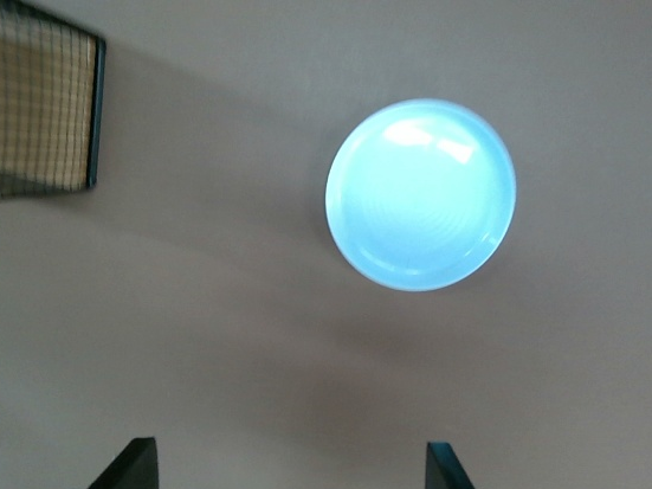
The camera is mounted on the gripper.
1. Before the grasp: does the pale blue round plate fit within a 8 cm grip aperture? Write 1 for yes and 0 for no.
0
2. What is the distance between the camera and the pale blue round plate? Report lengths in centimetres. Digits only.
46.0
